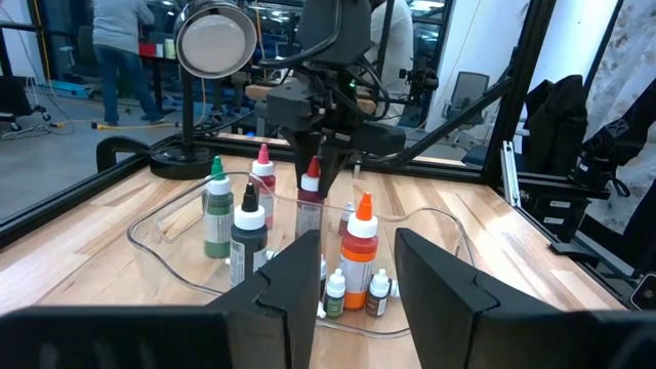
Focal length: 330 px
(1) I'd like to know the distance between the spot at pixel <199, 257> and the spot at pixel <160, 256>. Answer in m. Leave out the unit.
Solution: 0.044
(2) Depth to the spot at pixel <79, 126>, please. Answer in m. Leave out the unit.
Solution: 3.539
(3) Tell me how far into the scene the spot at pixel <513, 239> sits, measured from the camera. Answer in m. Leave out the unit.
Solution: 0.540
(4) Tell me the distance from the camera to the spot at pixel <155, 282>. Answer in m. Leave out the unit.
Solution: 0.346
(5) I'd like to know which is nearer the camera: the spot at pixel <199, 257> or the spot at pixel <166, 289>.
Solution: spot at pixel <166, 289>
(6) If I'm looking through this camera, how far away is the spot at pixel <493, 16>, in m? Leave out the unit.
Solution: 4.065
